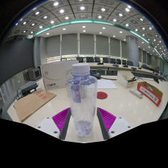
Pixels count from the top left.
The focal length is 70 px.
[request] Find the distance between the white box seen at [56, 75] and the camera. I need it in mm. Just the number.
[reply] 485
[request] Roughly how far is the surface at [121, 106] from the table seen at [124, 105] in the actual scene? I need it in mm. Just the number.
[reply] 23
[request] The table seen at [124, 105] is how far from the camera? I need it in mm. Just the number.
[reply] 320
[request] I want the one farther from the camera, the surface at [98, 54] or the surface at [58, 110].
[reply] surface at [98, 54]
